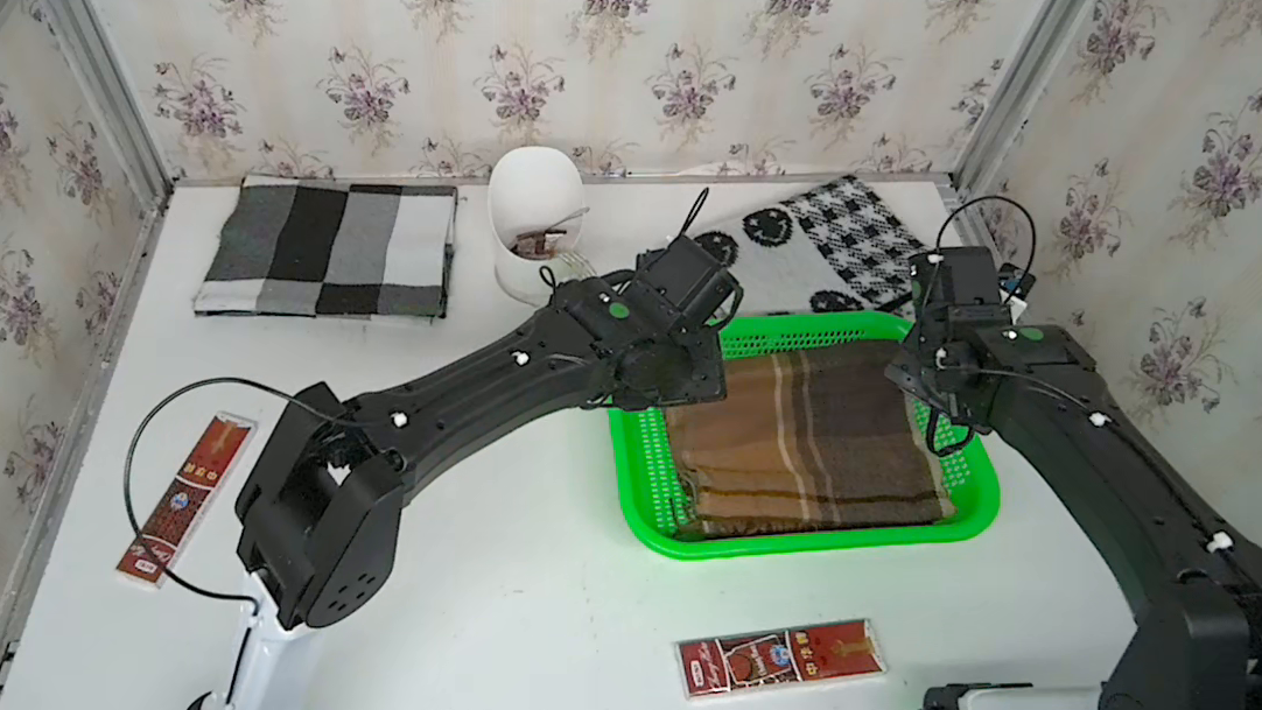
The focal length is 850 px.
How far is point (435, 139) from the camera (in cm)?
122.6
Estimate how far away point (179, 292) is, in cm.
110.8
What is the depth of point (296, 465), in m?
0.508
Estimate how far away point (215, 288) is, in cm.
108.8
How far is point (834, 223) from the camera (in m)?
1.119
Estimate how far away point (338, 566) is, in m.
0.487
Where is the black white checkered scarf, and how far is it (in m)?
(288, 247), 1.122 m
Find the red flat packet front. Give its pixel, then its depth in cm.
(835, 649), 80.9 cm
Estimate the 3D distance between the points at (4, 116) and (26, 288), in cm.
19.3
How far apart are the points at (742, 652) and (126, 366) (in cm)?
77.8
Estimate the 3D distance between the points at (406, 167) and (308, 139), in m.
0.144
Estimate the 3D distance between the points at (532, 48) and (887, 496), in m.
0.679
